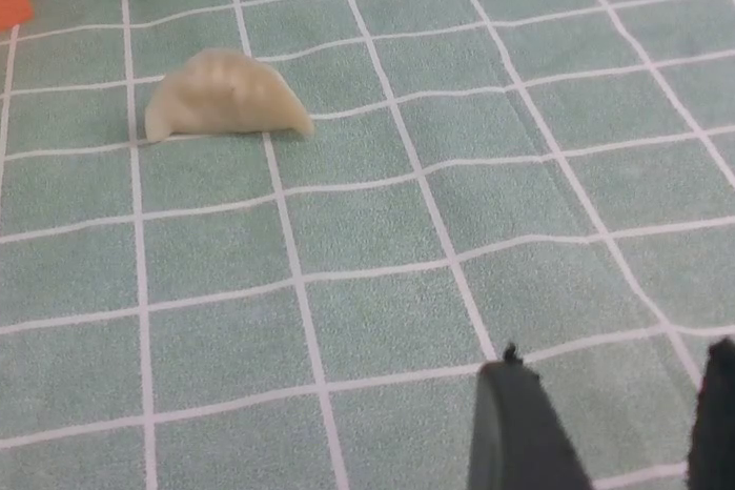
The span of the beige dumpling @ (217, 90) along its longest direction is 5.0 cm.
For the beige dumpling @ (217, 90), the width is 2.9 cm.
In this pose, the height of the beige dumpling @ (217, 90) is 2.3 cm.
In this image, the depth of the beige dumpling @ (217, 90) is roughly 33.4 cm.
